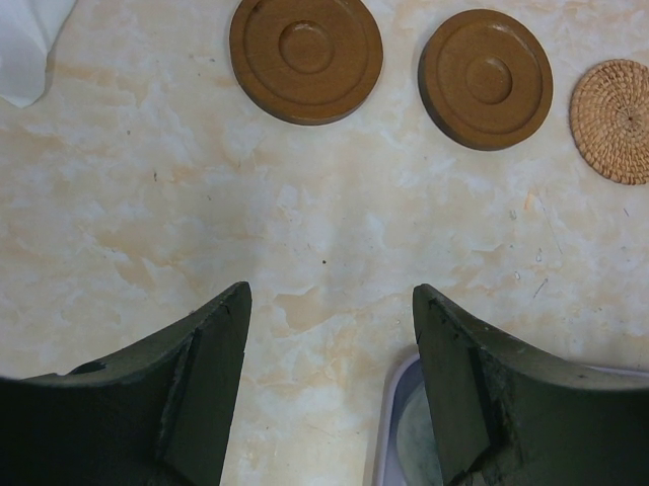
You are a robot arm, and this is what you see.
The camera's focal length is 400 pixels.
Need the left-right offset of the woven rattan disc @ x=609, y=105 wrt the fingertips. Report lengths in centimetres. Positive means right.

23.0

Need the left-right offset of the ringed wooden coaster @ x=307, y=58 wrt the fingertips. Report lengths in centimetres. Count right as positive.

-1.9

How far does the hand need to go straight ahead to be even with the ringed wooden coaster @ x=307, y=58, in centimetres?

20.3

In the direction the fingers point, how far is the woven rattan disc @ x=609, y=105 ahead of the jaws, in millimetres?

218

